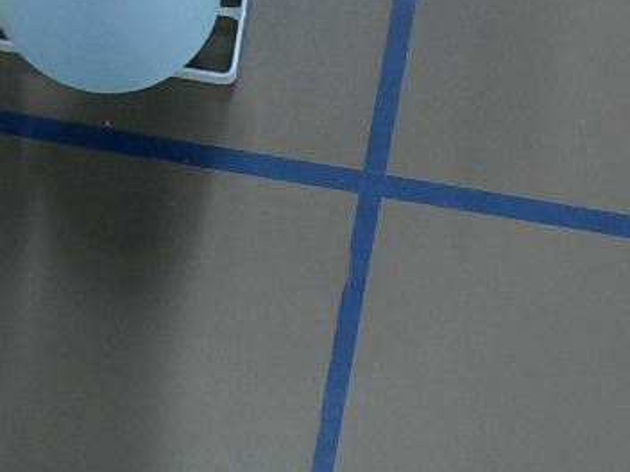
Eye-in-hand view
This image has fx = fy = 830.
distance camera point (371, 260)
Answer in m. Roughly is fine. 0.36 m from the camera.
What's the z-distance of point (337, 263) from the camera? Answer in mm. Maybe 362 mm.
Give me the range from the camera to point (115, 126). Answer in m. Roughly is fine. It's 0.36 m away.
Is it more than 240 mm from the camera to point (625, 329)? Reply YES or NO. YES.
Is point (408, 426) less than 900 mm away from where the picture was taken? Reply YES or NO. YES.
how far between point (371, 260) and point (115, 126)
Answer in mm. About 125 mm.
